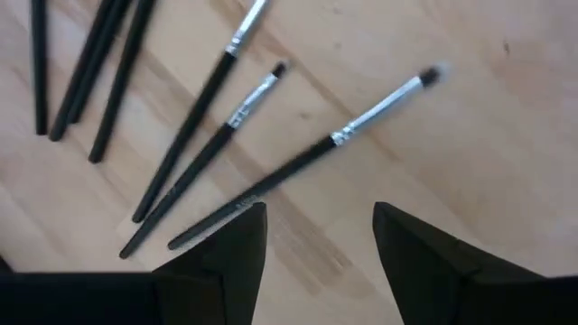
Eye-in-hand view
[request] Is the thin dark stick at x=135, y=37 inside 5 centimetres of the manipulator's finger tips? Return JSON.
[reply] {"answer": false}
